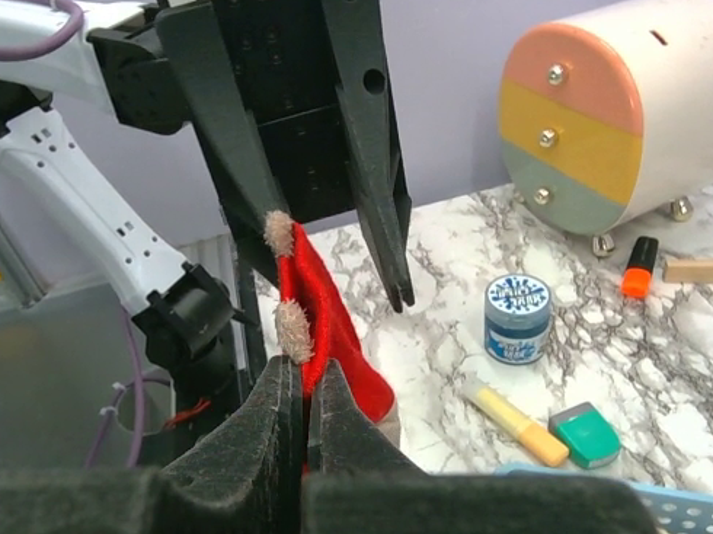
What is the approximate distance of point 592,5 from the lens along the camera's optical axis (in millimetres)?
790

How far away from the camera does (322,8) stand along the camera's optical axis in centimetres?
20.0

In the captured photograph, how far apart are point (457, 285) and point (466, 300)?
0.096 feet

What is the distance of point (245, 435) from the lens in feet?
0.29

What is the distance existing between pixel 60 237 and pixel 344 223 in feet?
1.33

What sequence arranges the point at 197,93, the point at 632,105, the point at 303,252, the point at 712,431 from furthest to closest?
1. the point at 632,105
2. the point at 712,431
3. the point at 197,93
4. the point at 303,252

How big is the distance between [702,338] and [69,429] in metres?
0.67

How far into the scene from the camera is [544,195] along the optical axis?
28.32 inches

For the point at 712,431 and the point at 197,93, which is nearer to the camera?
the point at 197,93

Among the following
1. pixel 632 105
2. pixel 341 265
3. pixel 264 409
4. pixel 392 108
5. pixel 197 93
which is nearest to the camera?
pixel 264 409

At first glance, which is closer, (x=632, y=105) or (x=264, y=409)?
(x=264, y=409)

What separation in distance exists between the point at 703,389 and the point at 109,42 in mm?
566

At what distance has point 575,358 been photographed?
58.8 centimetres

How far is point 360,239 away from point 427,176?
0.16 m

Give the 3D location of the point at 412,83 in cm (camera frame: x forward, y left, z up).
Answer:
(79.2, -7.5, 24.9)

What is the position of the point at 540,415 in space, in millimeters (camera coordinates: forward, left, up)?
(540, -174, -141)

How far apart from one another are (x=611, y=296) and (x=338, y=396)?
61.5 centimetres

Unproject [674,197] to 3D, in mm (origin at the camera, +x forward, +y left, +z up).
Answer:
(667, -363, 79)

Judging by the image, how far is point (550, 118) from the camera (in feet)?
2.19

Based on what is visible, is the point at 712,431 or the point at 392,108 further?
the point at 712,431

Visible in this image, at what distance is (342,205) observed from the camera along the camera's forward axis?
0.845 ft

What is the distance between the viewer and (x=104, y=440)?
583 mm

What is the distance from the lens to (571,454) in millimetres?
493
